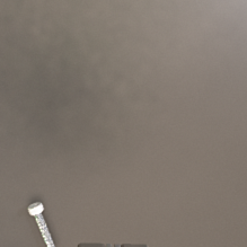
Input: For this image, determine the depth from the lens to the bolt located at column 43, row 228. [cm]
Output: 20.1 cm.
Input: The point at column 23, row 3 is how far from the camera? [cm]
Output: 18.3 cm.
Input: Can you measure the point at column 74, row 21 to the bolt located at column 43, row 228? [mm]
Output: 104 mm.
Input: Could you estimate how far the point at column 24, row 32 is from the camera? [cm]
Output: 18.5 cm.
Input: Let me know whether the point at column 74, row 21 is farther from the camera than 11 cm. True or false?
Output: True.
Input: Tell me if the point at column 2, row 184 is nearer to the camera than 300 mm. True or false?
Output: True.
